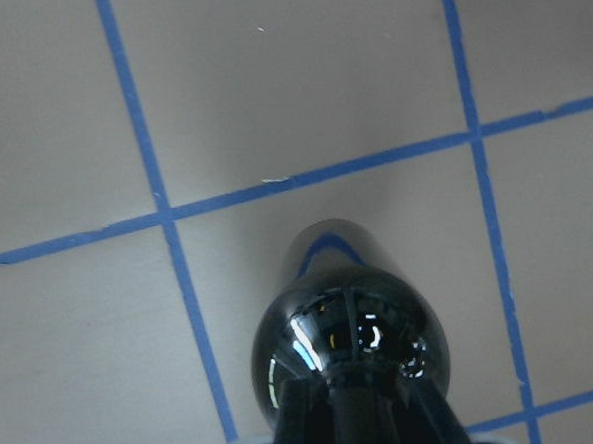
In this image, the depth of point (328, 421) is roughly 13.6 cm.
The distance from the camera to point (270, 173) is 39.9 cm.
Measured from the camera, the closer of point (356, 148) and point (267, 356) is point (267, 356).
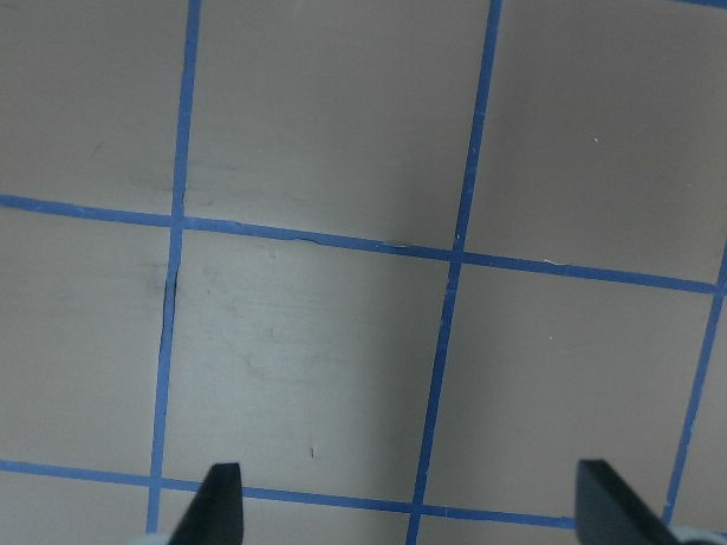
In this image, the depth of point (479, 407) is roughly 49.5 cm.
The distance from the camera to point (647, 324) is 48.9 cm.
